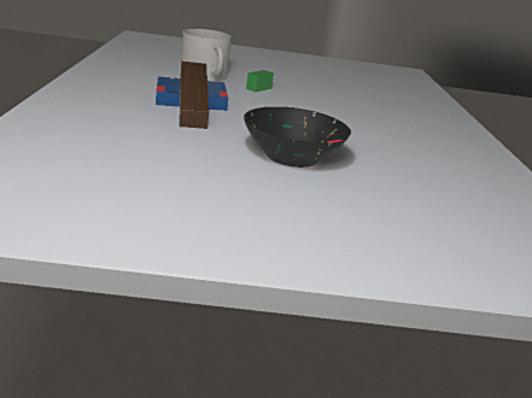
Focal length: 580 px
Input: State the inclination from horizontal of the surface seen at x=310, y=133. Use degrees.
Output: Approximately 50°
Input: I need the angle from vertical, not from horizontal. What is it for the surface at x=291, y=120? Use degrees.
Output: Approximately 35°
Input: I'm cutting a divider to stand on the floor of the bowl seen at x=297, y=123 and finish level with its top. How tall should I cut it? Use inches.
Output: Approximately 1.8 inches
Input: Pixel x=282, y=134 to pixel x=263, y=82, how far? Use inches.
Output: Approximately 11.5 inches
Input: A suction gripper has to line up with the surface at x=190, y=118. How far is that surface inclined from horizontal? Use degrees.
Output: Approximately 77°
